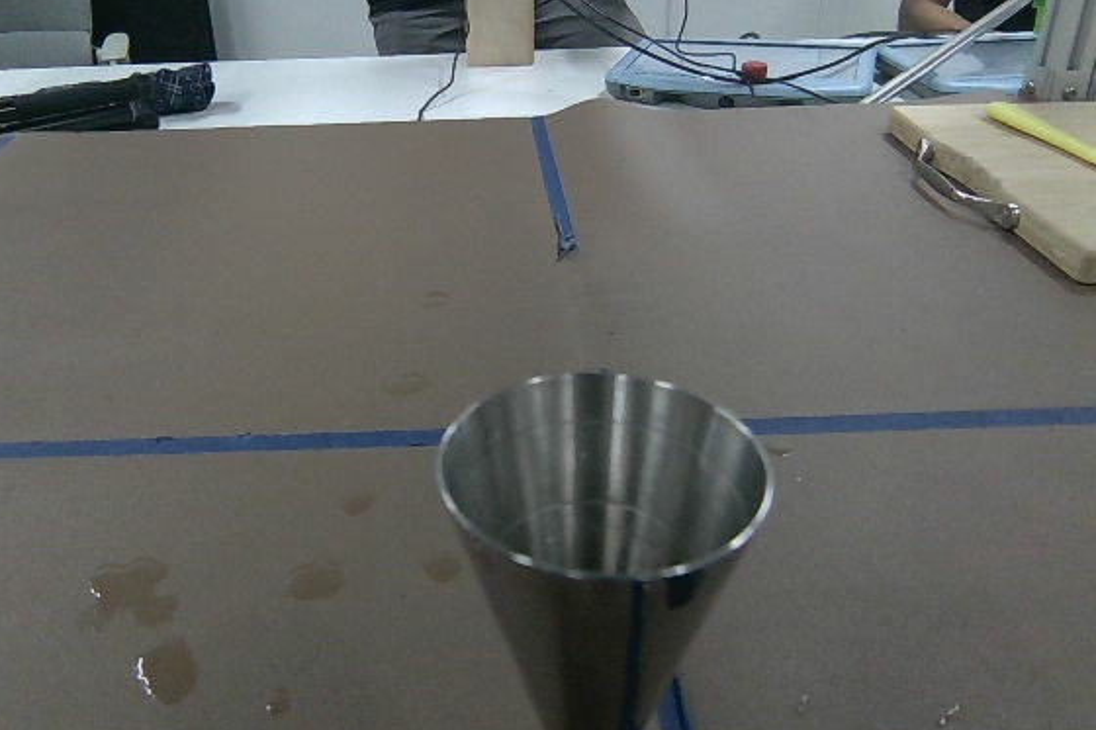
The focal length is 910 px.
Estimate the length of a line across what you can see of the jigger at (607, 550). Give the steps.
Real size ≈ 4.6 cm
Edges: (490, 603), (771, 478)
Apparent size = √((771 - 490)² + (603 - 478)²) = 308 px
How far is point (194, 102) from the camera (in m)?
1.107
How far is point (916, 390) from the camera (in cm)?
35.0
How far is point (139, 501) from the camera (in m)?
0.310
